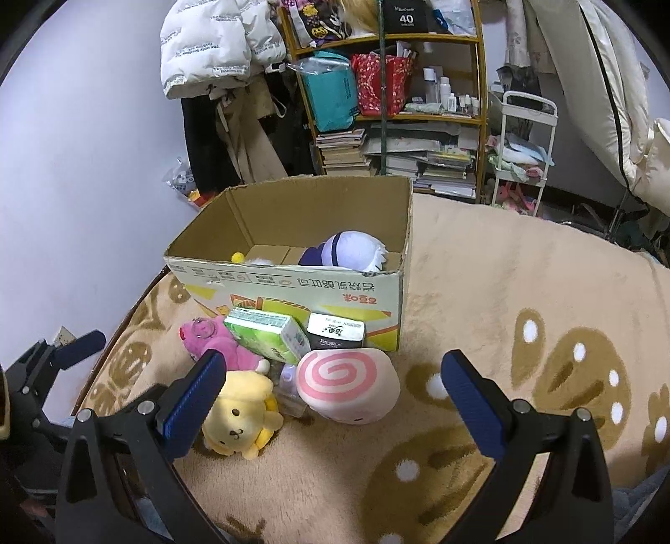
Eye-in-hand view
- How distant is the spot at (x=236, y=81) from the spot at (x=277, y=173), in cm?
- Roughly 45.9 cm.
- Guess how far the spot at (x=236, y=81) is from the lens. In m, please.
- Depth: 0.699 m.
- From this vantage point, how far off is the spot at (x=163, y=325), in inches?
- I'd estimate 13.8 in.
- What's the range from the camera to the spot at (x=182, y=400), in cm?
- 6.9 cm, roughly.
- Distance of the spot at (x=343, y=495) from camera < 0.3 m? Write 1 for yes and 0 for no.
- 1
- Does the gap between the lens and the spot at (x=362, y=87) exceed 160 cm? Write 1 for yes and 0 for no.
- 0
